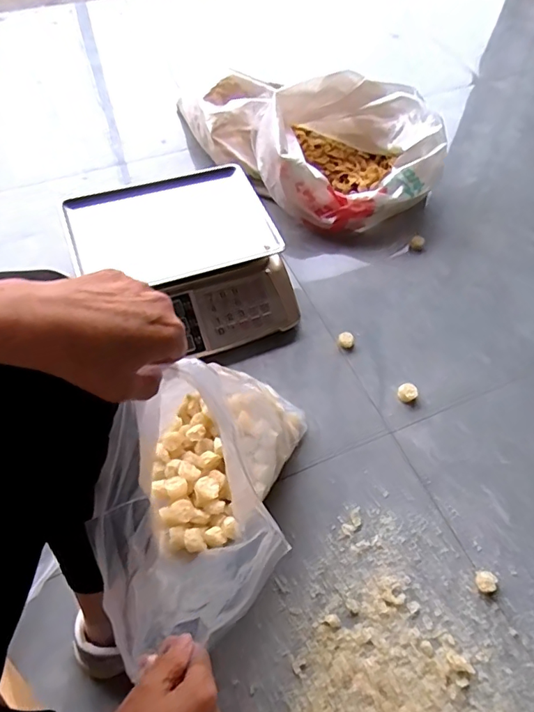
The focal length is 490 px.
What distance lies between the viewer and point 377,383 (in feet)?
2.65

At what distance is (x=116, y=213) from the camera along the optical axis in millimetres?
861

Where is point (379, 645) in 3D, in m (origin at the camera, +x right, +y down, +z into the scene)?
(0.139, 0.357, 0.608)

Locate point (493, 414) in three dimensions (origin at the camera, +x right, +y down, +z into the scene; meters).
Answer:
(0.360, 0.094, 0.782)

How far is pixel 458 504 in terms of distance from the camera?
70.8cm

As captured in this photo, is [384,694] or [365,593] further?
[365,593]

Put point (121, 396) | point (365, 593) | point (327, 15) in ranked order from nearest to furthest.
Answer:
point (121, 396) < point (365, 593) < point (327, 15)

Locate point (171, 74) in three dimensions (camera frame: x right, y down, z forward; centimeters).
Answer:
(-30.9, -91.3, 159.9)

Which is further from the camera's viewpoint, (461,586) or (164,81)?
(164,81)

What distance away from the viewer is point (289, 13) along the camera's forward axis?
1.46 m

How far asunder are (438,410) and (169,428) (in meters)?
0.42

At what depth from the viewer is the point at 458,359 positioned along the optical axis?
82.9cm

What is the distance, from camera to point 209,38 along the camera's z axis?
1498mm

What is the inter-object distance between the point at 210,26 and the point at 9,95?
62.0 centimetres

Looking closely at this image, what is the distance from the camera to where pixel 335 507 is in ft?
2.29

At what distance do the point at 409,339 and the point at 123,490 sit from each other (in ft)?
1.95

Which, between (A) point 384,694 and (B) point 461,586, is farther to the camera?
(B) point 461,586

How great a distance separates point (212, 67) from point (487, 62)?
3.142ft

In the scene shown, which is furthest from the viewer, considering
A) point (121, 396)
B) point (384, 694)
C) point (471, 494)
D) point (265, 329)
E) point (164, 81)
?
point (164, 81)

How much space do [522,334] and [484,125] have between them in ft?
1.83

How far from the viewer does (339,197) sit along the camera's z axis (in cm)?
92.8

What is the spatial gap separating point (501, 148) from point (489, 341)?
524mm

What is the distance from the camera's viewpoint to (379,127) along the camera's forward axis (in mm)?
1026
